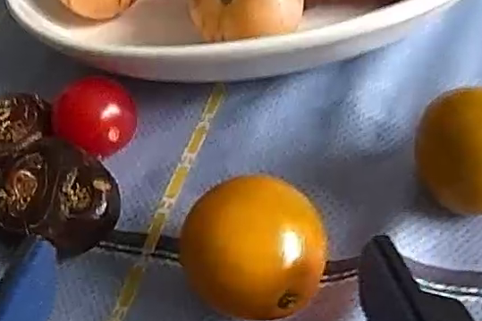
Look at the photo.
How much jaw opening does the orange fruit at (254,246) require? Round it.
4 cm.
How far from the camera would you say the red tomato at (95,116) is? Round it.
19 cm.
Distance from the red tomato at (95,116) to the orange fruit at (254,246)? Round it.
9 cm.
